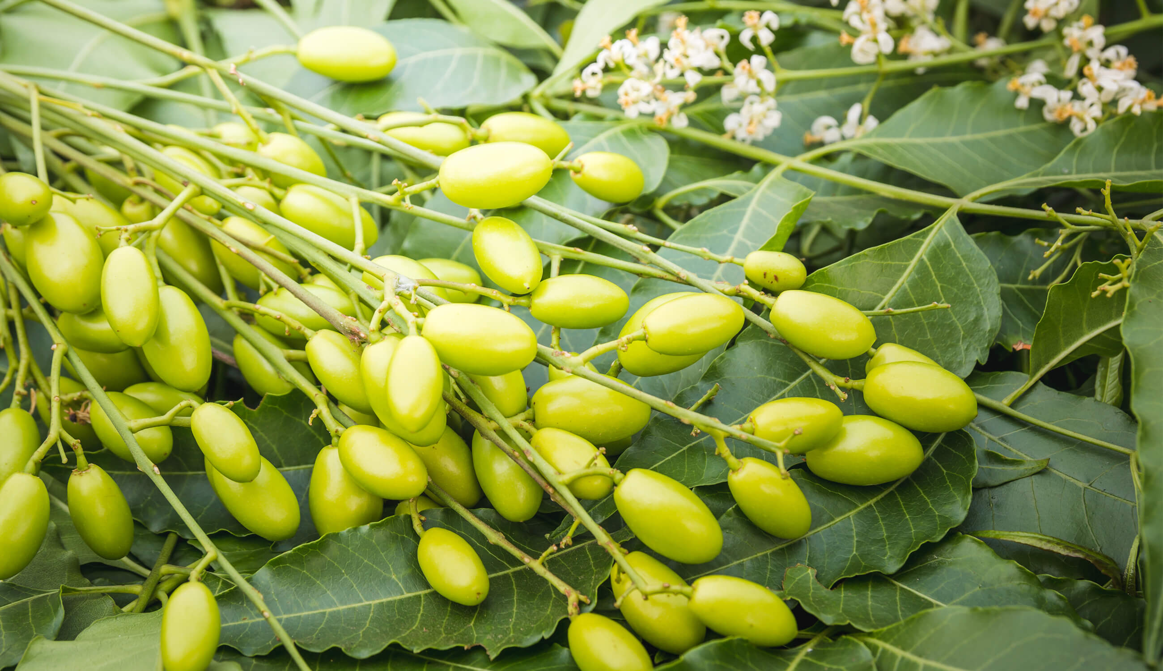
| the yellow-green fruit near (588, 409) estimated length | 0.7 inches |
